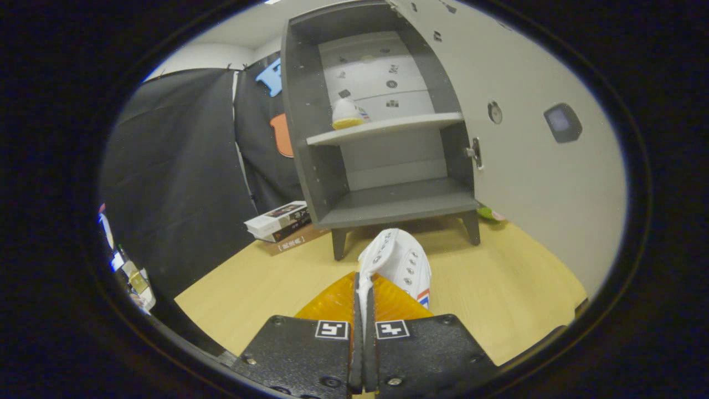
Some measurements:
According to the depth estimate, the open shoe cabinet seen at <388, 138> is 55.9 cm from the camera.
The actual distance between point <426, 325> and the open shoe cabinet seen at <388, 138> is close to 59.4 cm.
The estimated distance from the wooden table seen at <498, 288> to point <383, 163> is 53.0 cm.
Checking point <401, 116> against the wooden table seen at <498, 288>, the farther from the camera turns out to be point <401, 116>.
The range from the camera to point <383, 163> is 59.3 cm.
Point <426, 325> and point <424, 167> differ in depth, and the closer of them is point <426, 325>.
